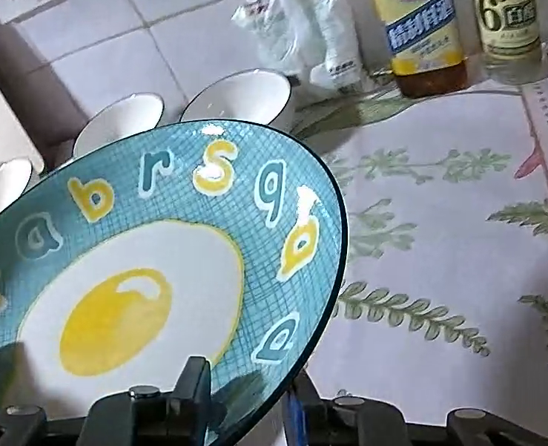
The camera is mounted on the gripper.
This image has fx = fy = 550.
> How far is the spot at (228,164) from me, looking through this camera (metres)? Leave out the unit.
0.223
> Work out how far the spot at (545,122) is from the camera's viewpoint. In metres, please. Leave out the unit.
0.470
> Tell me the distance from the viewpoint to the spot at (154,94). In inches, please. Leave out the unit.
26.3
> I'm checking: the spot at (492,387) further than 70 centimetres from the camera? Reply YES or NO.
NO.
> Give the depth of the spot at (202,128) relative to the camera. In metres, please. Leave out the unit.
0.235
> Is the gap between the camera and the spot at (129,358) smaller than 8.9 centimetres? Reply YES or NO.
NO.
